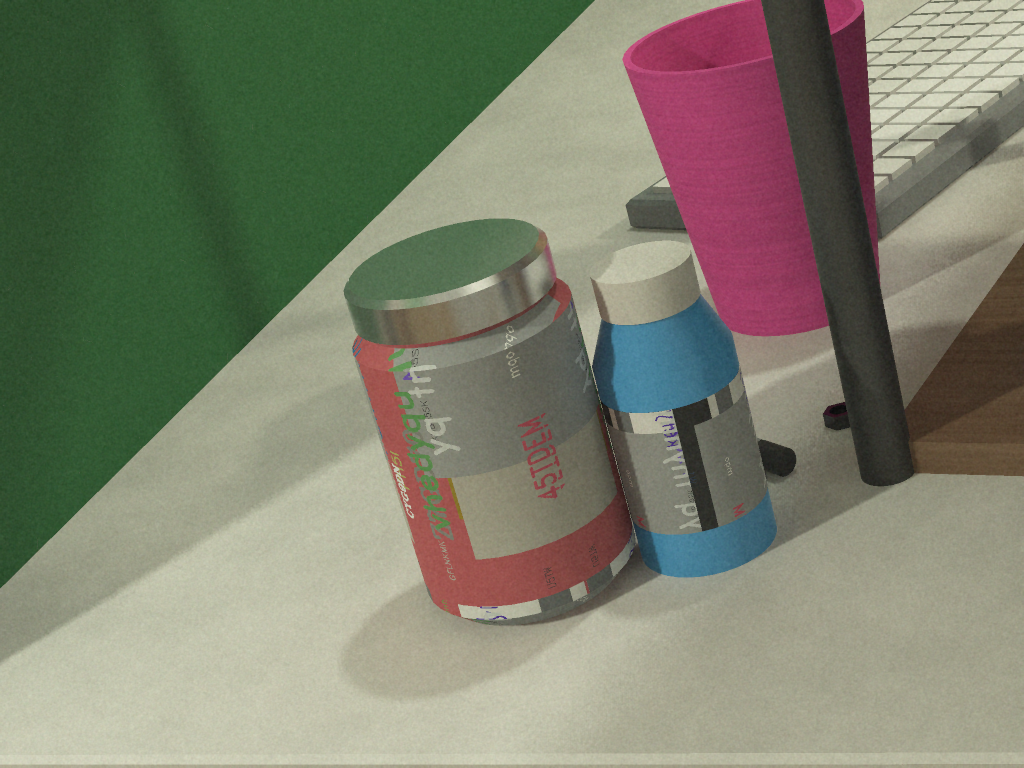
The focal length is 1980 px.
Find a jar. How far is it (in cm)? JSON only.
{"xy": [490, 421], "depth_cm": 55.7}
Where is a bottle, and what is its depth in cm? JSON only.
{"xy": [678, 415], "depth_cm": 56.7}
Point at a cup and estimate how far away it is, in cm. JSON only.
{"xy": [746, 157], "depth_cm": 69.5}
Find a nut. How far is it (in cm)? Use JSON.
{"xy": [836, 417], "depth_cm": 64.9}
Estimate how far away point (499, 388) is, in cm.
55.4
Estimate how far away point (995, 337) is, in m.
0.659
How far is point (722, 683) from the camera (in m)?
0.534
